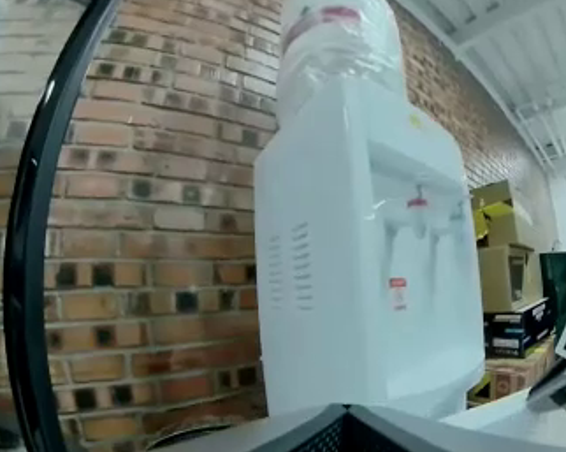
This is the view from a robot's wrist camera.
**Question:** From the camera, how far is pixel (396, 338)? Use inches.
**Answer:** 11.1 inches

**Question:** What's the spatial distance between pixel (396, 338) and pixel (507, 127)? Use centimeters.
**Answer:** 362.2 centimeters

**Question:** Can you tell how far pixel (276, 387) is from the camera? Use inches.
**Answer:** 15.2 inches

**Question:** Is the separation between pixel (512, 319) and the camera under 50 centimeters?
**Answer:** Nope

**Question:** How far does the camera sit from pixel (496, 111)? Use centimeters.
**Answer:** 233.9 centimeters

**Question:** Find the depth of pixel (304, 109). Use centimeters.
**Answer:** 37.9 centimeters

